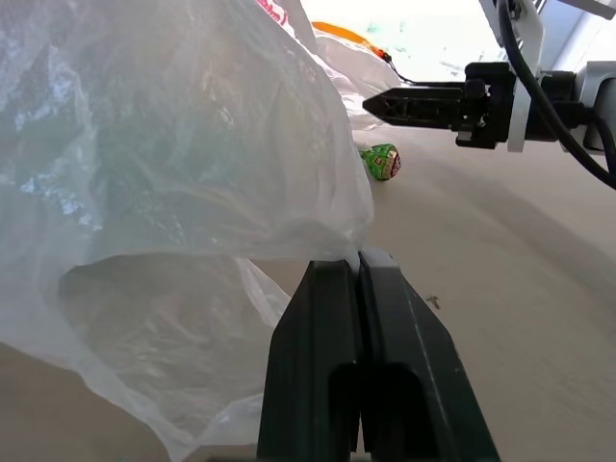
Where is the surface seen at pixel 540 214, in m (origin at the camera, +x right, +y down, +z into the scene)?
(0.170, -0.013, 0.276)

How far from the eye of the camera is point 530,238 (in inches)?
9.57

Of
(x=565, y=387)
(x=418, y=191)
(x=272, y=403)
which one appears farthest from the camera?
(x=418, y=191)

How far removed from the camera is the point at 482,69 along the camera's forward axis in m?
0.252

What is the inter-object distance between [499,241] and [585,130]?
0.284ft

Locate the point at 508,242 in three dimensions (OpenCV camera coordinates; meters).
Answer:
(0.123, 0.007, 0.233)

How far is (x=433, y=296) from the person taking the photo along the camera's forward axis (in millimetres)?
171

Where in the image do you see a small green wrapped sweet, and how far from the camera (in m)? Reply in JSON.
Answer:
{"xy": [382, 162], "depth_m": 0.259}

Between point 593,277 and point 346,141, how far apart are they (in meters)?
0.208

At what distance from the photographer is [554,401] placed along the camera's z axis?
135 mm

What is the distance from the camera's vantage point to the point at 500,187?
0.991 ft

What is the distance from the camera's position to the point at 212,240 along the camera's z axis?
89 mm

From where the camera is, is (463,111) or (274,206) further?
(463,111)

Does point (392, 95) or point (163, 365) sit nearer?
point (163, 365)

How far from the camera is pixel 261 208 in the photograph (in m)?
0.089

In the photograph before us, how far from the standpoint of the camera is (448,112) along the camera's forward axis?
266mm

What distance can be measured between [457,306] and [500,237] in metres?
0.090

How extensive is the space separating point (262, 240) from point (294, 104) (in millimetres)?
35
